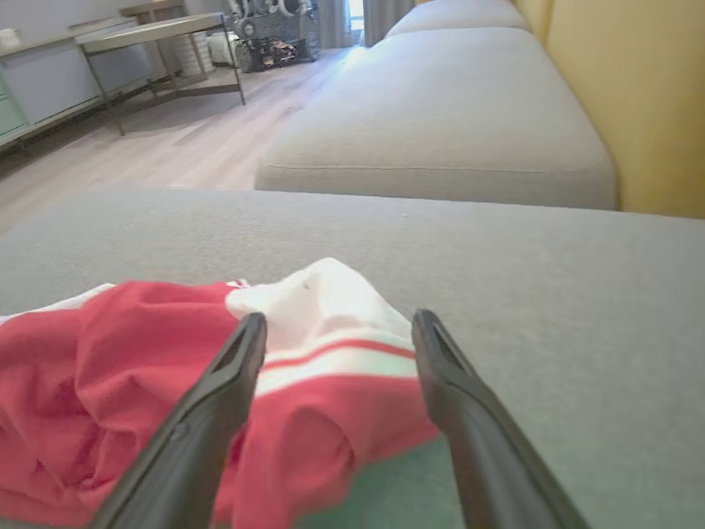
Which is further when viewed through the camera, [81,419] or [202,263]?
[202,263]

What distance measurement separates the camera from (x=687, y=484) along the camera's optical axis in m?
0.15

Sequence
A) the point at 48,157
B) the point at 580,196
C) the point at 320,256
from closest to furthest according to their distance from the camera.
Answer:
the point at 320,256 → the point at 580,196 → the point at 48,157

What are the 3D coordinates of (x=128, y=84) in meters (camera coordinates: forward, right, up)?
(2.340, -1.464, 1.173)

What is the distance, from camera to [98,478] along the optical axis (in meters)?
0.15

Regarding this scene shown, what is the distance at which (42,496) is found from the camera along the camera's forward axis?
0.504 feet

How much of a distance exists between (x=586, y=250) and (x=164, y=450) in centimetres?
31.5

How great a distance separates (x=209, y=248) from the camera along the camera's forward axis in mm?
336

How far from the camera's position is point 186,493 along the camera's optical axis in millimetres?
58

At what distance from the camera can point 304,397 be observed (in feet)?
0.37

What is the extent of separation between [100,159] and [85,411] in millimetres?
2038

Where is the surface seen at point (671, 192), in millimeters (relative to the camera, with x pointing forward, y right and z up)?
(453, 386, 87)

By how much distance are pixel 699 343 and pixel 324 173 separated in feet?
1.59

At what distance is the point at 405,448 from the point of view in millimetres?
154

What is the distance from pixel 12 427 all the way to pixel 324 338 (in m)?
0.15

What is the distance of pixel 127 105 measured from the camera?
8.547 feet

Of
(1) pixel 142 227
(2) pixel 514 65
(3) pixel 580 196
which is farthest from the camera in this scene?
(2) pixel 514 65

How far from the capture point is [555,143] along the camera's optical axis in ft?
1.78

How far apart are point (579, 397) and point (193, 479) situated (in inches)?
7.79

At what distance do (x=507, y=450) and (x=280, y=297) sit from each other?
0.11 m

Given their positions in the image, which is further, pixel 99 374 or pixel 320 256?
pixel 320 256

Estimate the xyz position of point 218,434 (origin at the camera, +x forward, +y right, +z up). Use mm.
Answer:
(72, -28, -36)

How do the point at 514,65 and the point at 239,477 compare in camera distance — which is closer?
the point at 239,477
